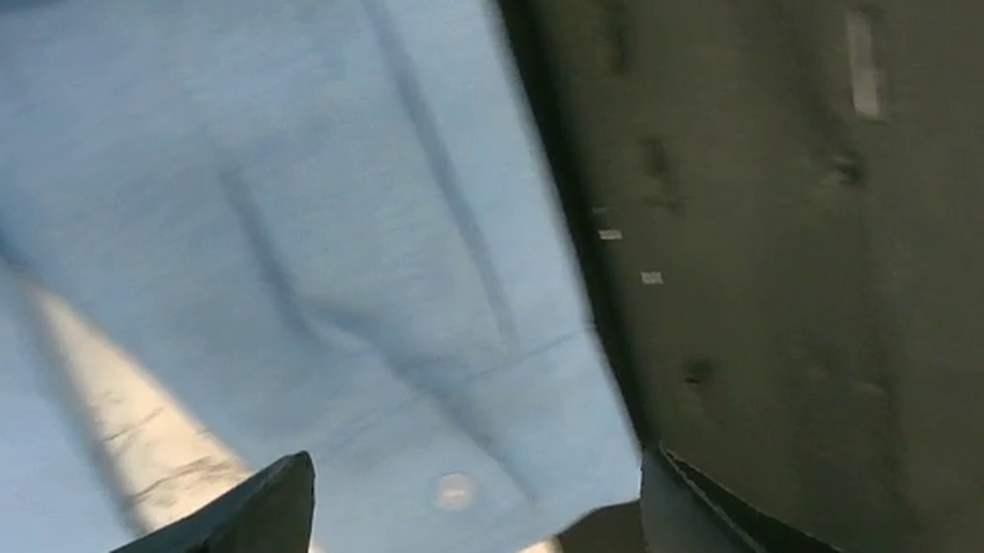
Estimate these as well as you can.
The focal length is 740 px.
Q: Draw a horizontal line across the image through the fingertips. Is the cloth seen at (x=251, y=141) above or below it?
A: Above.
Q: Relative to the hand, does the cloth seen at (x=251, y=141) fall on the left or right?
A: left
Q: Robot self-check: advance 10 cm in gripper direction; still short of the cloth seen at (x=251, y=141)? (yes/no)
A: No.
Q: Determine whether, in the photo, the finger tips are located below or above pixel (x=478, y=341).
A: Below.
